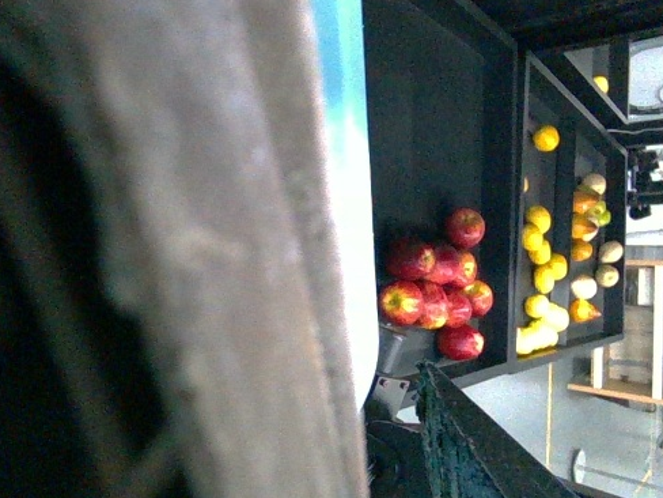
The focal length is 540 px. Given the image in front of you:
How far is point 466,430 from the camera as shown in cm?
7.9

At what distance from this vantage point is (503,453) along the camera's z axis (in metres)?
0.07

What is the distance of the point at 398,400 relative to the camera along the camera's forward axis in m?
0.41

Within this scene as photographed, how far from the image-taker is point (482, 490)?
0.07 meters

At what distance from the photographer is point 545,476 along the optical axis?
7.0 centimetres
